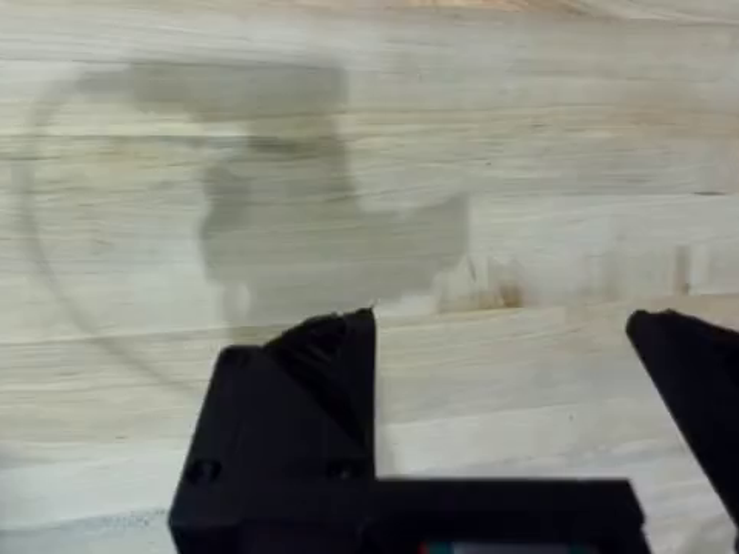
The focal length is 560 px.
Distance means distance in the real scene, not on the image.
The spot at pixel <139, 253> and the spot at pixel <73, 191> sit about 6 cm from each other.
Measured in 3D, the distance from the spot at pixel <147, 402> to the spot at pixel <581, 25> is 44 cm.
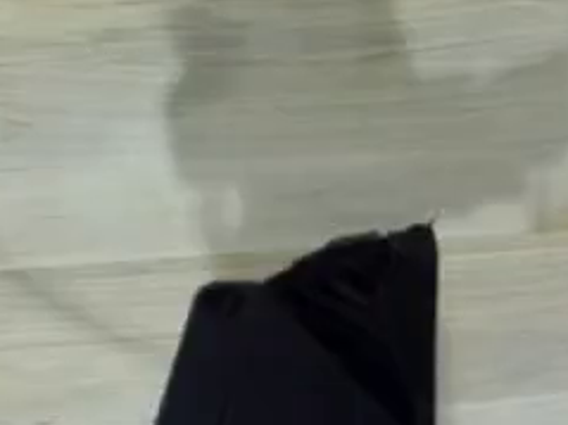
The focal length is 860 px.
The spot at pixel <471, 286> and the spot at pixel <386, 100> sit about 11 cm from each other.
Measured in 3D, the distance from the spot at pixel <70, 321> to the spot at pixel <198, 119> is 11 cm.
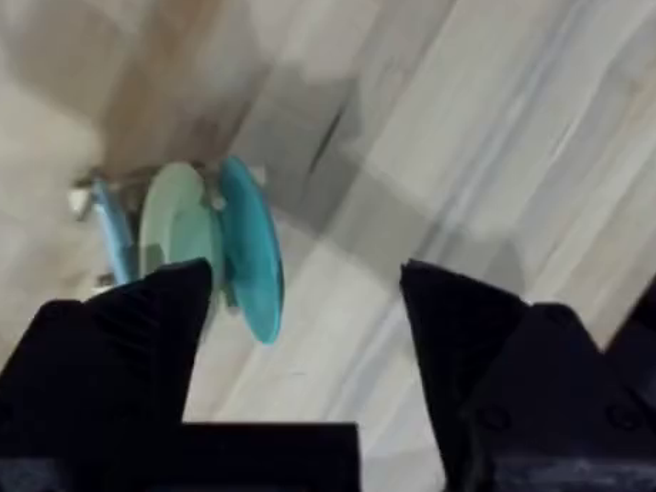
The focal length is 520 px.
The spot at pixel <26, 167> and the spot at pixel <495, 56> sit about 34 cm from each other.
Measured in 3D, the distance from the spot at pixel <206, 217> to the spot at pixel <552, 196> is 30 cm.
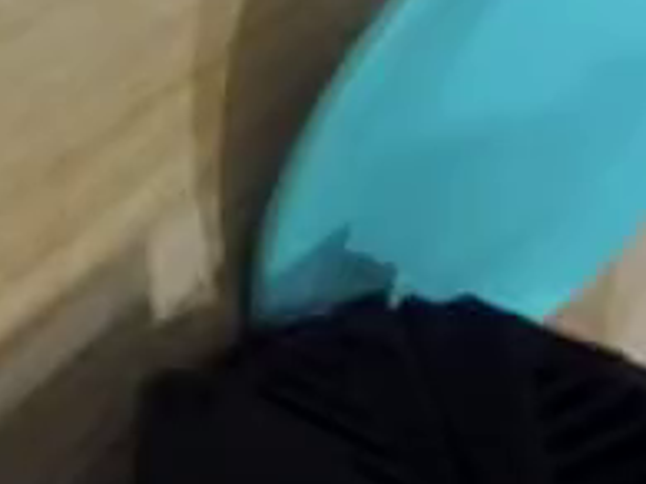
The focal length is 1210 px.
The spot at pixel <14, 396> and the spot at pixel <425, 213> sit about 8 cm from each other.
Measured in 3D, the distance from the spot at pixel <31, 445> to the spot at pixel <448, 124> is 8 cm.
